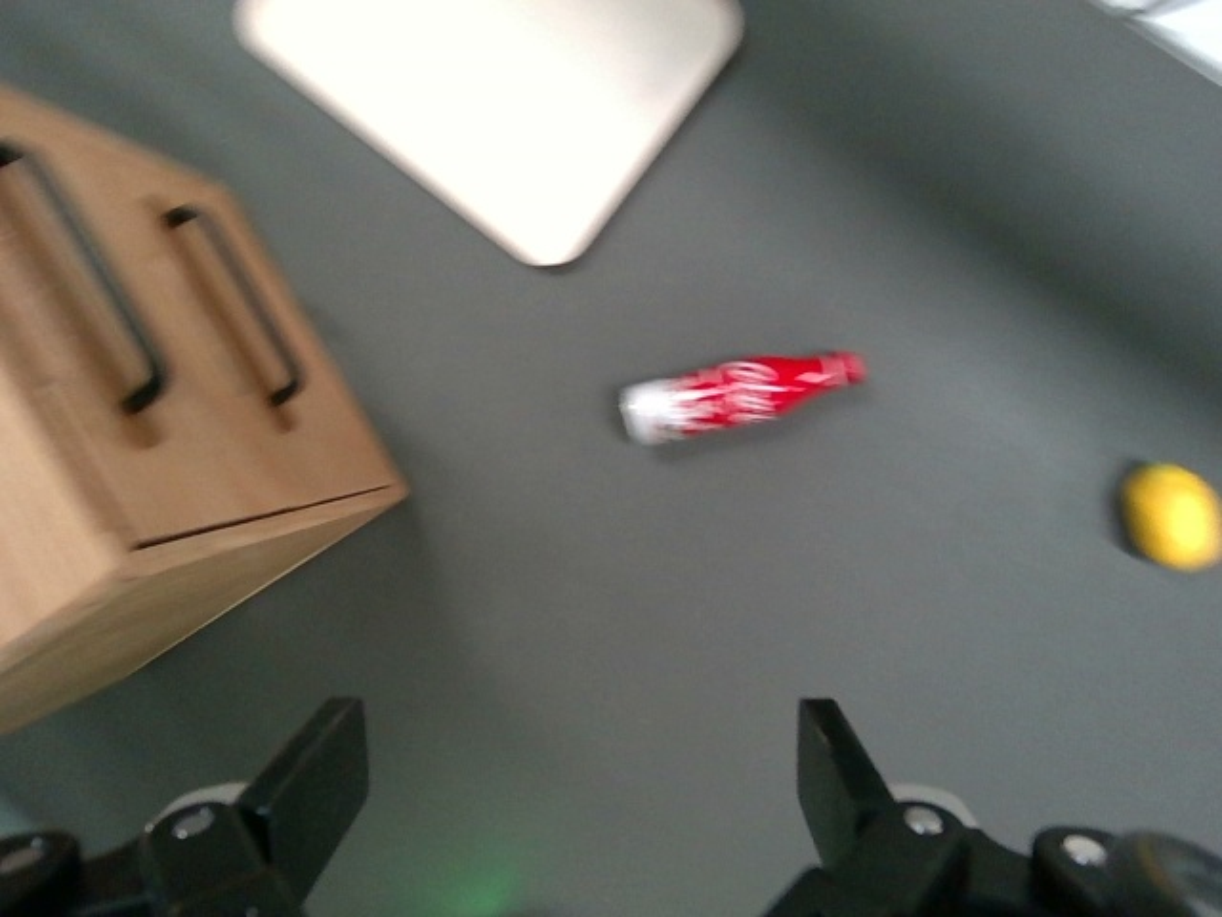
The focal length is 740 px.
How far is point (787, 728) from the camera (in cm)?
67.1
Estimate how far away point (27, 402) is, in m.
0.364
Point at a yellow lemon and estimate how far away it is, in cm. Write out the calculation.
Pixel: (1173, 514)
Opposite edges: (1171, 465), (1171, 566)
Size in pixels = 566 - 465 = 101 px
Physical size ~ 8.2 cm
Distance = focal length * physical size / size in pixels = 740 * 8.2 / 101 = 60.1 cm
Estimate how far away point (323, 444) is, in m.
0.602
